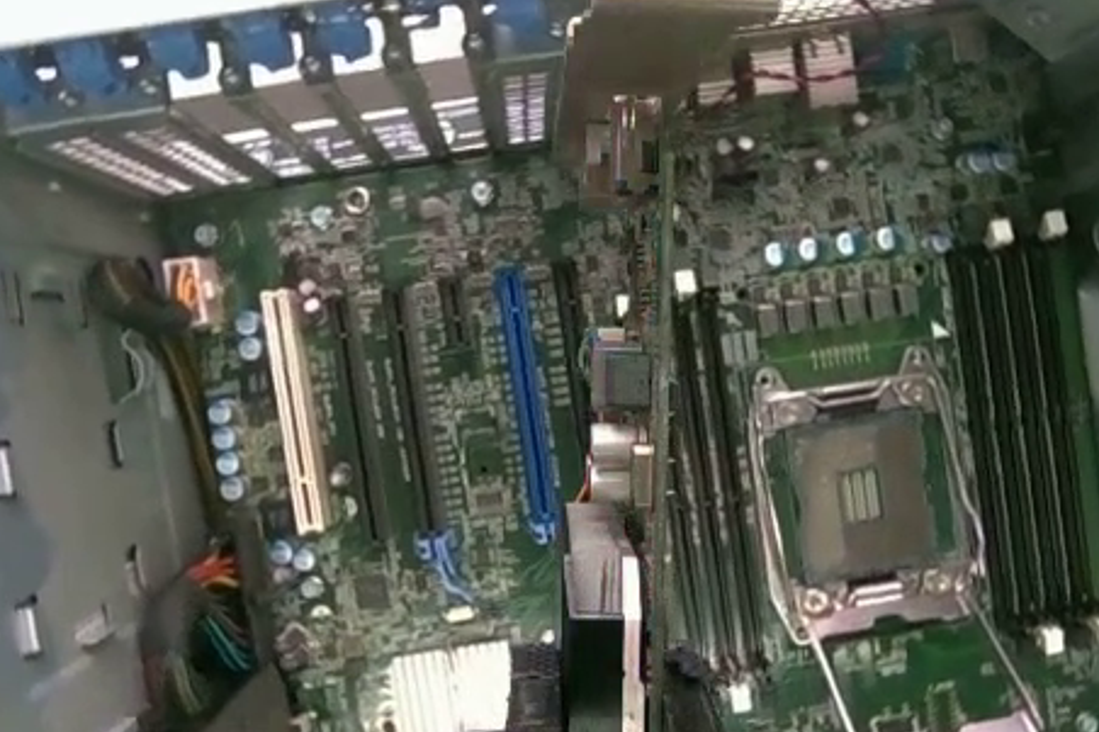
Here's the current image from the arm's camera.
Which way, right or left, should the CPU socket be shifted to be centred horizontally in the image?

left

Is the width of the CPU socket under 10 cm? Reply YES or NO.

YES

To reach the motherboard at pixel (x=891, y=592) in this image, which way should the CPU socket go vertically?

down

